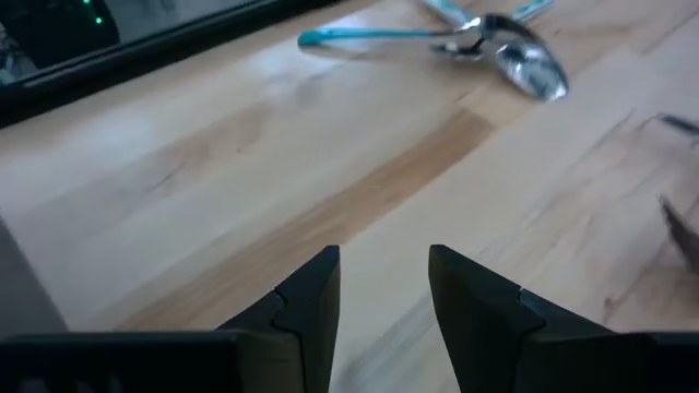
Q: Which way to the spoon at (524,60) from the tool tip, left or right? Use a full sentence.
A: To bring the tool in line with the spoon at (524,60), nudge it right.
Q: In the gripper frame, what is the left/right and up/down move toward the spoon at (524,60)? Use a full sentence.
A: To line the gripper up with the spoon at (524,60) in its own frame, it should move 0.108 m right and 0.063 m up.
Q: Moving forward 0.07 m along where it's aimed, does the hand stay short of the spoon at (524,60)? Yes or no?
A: yes
